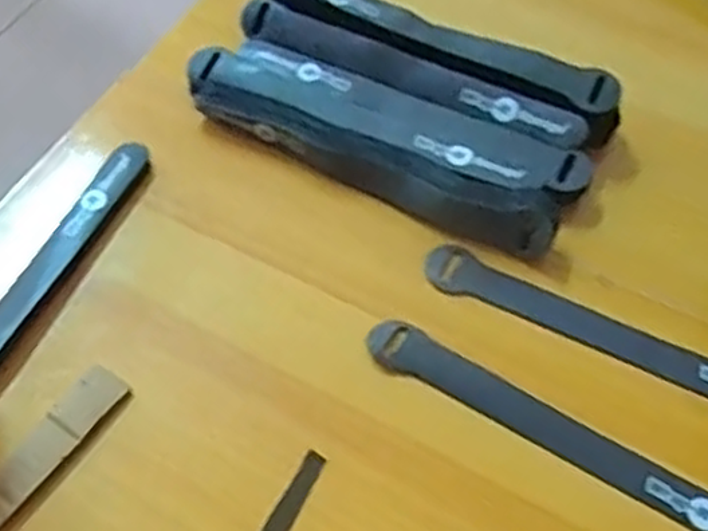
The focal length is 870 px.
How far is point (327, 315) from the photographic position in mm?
414

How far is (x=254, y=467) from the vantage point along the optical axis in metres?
0.370

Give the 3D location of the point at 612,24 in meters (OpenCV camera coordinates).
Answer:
(0.162, -0.152, 0.575)

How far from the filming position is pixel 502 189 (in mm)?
434

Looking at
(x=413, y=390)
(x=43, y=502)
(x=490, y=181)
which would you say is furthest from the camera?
(x=490, y=181)

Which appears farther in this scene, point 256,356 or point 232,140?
point 232,140

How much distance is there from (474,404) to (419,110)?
165mm

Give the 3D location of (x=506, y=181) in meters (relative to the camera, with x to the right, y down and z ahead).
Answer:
(0.075, -0.041, 0.442)

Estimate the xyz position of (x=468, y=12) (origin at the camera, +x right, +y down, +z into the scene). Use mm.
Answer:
(72, -161, 567)

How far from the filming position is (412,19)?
0.489m

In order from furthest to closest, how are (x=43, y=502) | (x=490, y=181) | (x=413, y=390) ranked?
1. (x=490, y=181)
2. (x=413, y=390)
3. (x=43, y=502)

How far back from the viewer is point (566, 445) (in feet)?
1.272

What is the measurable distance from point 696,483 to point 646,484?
2.2cm

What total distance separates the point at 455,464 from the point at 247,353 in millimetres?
105

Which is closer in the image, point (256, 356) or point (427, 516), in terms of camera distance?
point (427, 516)

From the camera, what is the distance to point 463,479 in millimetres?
370

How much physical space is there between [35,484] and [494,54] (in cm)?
31.9

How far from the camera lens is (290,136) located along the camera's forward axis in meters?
0.463

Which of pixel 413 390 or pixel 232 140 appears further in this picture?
pixel 232 140

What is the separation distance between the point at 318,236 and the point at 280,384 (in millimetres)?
91

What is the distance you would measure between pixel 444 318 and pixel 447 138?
0.100m

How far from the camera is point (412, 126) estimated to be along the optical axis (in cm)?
46.6

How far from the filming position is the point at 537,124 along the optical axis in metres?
0.465
